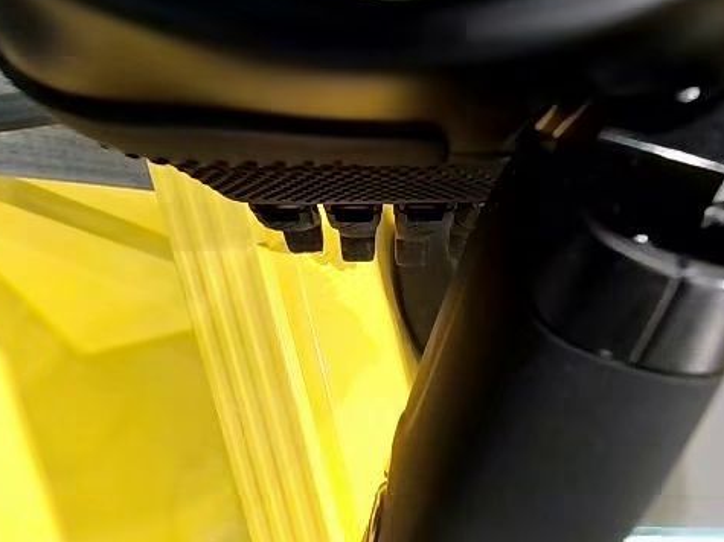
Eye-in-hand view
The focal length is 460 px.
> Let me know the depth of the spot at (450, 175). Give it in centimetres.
Around 7.5 cm.
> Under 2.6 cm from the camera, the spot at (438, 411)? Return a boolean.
False
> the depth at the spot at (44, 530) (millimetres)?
That's 447 mm.
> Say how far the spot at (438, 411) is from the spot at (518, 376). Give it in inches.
Estimated: 0.6 in.
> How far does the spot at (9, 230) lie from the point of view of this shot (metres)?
Looks like 0.486 m.
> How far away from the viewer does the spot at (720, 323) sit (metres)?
The depth is 0.044 m.
